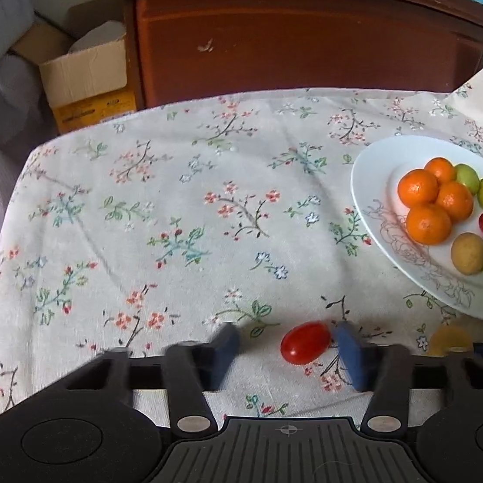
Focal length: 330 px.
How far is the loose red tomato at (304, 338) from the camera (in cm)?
17.4
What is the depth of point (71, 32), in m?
0.437
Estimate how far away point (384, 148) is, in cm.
27.7
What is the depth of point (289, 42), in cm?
28.1
